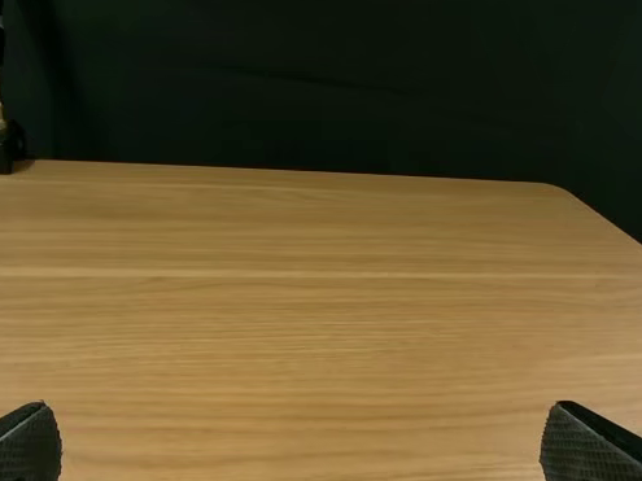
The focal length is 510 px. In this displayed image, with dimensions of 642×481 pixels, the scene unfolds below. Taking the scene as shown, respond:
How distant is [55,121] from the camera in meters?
0.652

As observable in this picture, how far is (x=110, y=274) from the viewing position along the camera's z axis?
395mm

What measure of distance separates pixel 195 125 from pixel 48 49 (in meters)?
0.200

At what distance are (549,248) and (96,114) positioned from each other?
576 millimetres

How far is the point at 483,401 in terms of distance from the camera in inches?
12.92

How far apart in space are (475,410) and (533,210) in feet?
1.190

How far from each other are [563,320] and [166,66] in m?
0.538

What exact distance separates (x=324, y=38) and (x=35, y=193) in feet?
1.283

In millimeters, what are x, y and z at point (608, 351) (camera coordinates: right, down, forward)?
(219, 85, 391)

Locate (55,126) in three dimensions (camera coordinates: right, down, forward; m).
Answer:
(-0.356, -0.153, 0.656)

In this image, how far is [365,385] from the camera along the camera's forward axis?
0.326 m

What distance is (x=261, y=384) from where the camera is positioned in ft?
1.034

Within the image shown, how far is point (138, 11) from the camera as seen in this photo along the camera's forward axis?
605mm

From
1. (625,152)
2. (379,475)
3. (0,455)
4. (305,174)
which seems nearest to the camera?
(0,455)

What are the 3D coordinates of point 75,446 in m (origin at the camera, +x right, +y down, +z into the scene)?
(-0.130, 0.110, 0.258)

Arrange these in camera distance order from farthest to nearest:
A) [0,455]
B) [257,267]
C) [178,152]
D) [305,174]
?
[178,152], [305,174], [257,267], [0,455]

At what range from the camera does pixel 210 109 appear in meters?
0.669

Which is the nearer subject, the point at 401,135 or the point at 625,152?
the point at 401,135

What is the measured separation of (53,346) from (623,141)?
79.2 cm

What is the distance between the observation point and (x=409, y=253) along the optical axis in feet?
1.595

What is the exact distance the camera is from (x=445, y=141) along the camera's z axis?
72.8 centimetres

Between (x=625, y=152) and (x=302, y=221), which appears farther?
(x=625, y=152)

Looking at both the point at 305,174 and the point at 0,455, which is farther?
the point at 305,174
